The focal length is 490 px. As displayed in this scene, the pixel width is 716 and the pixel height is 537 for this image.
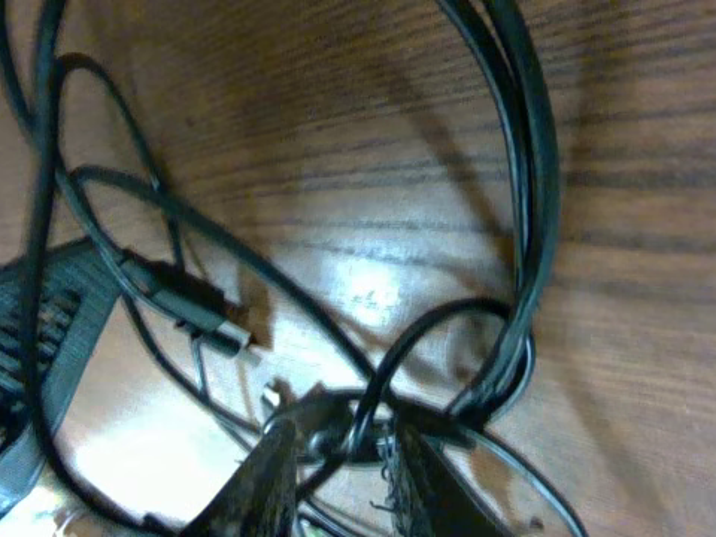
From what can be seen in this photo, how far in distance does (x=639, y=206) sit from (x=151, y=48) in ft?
0.43

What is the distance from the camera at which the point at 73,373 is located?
15.1cm

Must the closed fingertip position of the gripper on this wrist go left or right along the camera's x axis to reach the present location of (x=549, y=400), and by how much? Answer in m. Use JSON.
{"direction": "right", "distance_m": 0.046}

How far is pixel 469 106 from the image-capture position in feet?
0.29

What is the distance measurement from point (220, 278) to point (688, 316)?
140 mm

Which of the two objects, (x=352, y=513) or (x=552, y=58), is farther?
(x=352, y=513)

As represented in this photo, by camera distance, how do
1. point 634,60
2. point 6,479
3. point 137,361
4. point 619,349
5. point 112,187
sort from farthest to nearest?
point 137,361 > point 112,187 > point 6,479 > point 619,349 > point 634,60

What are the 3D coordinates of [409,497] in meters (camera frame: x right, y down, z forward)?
(0.008, 0.034, 0.072)

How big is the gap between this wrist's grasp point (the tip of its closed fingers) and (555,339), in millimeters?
49

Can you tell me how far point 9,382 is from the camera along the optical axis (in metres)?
0.14

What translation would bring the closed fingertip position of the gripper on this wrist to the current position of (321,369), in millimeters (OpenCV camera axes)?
(-10, -1, 68)

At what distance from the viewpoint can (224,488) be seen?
0.216 feet

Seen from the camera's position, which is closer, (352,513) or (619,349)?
(619,349)

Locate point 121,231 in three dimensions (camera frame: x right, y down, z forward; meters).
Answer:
(-0.103, -0.016, 0.207)

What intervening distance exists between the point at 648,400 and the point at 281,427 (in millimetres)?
72

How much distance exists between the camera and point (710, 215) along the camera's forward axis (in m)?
0.07

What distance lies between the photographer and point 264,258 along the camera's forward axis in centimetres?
15.0

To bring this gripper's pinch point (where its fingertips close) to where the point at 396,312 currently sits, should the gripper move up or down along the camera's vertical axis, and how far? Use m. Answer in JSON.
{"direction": "up", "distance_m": 0.023}

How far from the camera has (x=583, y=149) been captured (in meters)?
0.08

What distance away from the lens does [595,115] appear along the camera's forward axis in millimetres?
78

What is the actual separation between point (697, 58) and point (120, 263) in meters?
0.15

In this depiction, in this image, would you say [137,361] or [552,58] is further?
[137,361]

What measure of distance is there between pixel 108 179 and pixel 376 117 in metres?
0.12

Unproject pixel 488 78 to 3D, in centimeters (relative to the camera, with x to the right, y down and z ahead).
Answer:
(2.2, -3.2, 8.1)

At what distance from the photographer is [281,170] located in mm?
128

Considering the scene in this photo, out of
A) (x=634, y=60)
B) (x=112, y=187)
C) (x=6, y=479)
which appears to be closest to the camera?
(x=634, y=60)

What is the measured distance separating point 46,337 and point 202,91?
8.8 centimetres
